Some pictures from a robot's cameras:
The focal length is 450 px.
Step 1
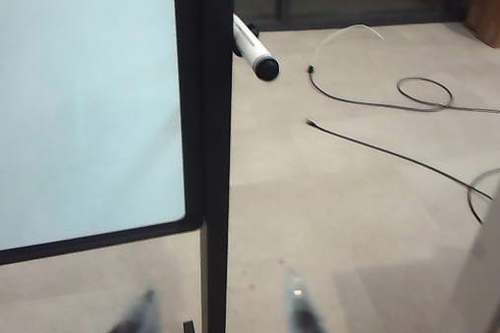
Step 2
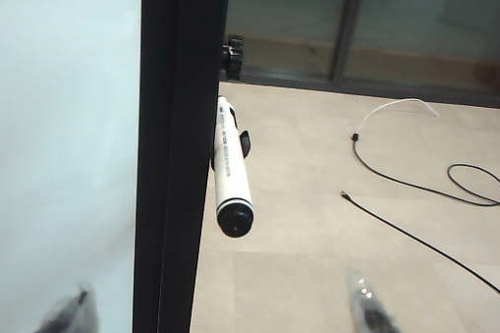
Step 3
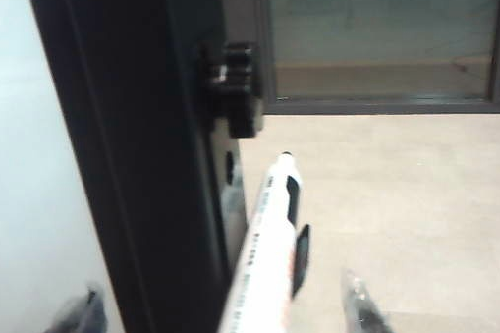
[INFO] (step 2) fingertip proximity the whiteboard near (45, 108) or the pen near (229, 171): the pen
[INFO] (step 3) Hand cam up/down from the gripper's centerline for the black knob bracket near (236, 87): up
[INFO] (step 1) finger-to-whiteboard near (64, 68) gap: 0.239 metres
